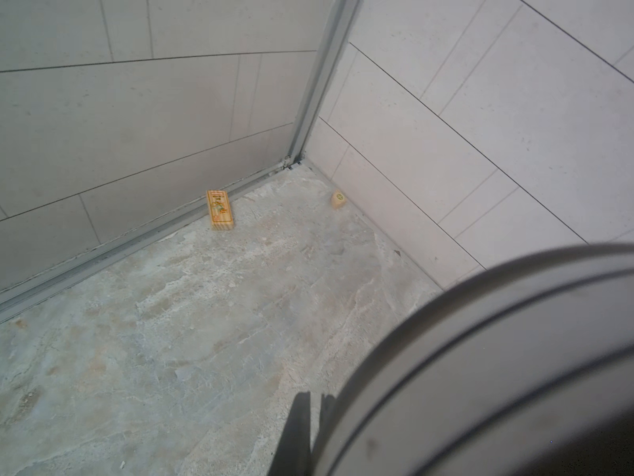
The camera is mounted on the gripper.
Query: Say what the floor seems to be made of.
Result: Stone or stone-look tile
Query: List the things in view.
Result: Yellow-orange printed box, small tan block, panelled walls, mottled floor, rounded grey part, dark gripper tips
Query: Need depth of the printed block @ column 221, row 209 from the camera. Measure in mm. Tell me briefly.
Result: Estimated at 387mm.
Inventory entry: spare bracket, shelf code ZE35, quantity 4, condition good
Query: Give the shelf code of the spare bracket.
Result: ZE35
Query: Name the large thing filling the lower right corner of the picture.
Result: A rounded grey device part, blurry
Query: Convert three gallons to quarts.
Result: 12 quarts
